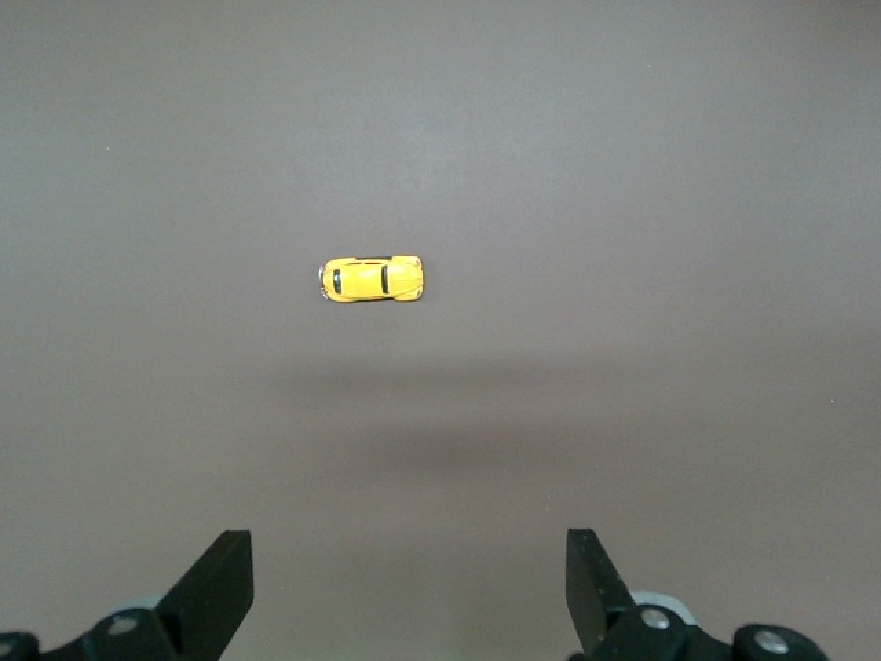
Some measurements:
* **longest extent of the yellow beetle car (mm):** 108
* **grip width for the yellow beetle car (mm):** 43
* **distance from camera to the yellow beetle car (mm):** 552
